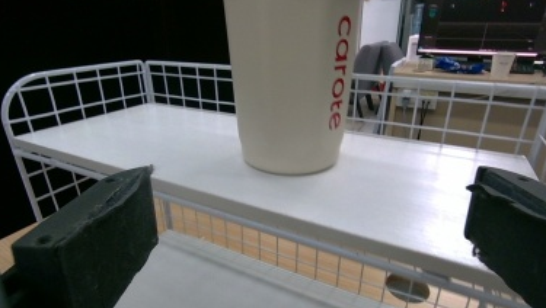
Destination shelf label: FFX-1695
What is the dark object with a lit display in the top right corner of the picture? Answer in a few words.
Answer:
A computer monitor
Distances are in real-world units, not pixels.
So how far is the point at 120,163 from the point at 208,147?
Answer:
approx. 2.5 inches
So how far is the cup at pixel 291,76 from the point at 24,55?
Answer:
approx. 48.3 inches
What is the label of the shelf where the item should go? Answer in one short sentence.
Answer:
The item should go to the shelf labelled FFX-1695.
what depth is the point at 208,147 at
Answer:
approx. 9.9 inches
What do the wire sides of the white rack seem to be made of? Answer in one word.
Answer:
Metal
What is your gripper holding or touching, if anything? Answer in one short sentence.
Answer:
Your gripper is open and doesn't appear to be holding anything.
